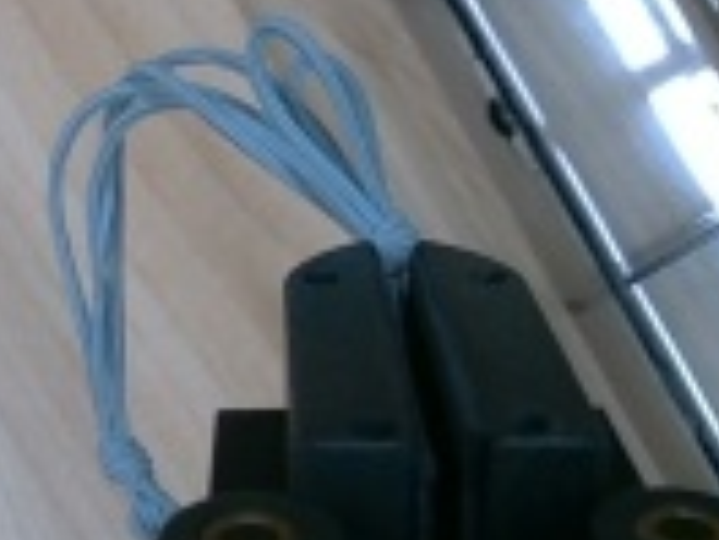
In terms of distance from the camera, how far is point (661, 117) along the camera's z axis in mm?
207

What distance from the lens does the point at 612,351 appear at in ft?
0.668

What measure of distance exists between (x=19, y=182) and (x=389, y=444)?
0.139 m

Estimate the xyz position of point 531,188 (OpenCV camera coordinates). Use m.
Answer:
(0.028, -0.014, 0.199)

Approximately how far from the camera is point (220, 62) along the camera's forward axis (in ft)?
0.618

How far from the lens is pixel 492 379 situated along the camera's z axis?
8.2 centimetres

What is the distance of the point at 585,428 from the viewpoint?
0.076 m

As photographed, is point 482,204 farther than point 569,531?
Yes

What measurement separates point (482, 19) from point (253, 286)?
0.059m

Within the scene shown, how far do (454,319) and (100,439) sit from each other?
0.391 ft

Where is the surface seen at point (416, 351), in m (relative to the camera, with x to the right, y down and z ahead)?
(0.004, 0.006, 0.096)

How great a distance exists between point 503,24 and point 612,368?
0.062 metres

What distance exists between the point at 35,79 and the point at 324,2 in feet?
0.168

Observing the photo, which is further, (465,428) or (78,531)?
(78,531)

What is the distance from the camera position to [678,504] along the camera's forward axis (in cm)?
7.3

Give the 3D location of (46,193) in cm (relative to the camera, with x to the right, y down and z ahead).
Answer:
(-5.3, -1.3, 19.8)

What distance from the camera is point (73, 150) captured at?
0.199 meters

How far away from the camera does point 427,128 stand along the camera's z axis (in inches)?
8.03

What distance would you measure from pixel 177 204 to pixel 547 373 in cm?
12.7

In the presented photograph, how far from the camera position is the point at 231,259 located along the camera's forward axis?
20.0cm
